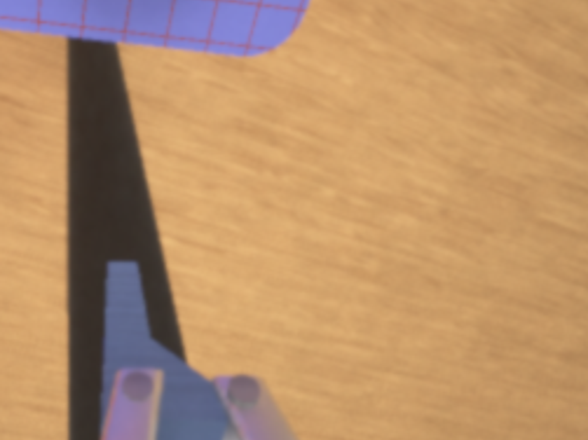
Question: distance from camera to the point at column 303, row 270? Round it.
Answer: around 5 feet

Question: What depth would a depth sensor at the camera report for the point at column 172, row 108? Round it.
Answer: around 4 feet

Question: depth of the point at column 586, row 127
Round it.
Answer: around 5 feet

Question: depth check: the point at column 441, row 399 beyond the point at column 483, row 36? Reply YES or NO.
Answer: YES

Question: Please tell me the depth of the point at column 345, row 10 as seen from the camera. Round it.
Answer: around 4 feet

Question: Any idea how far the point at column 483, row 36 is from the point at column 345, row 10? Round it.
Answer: around 1 foot

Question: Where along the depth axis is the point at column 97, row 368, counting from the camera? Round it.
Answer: around 1 foot

